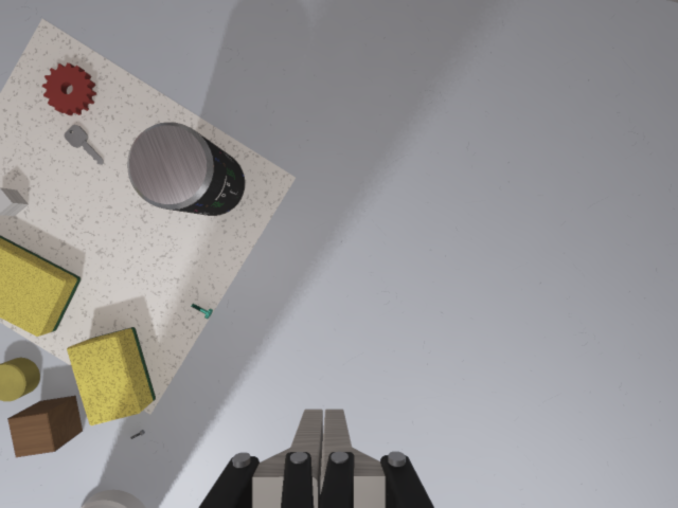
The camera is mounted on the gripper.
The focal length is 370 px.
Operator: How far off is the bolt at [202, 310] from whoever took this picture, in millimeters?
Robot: 420
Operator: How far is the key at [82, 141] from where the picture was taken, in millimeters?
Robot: 418
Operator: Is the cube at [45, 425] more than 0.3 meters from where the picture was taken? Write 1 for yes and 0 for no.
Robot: 1
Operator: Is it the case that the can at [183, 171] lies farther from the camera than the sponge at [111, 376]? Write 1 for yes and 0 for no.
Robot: 0
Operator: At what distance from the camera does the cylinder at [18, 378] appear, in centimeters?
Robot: 41.3
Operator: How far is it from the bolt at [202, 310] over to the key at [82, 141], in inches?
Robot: 9.2
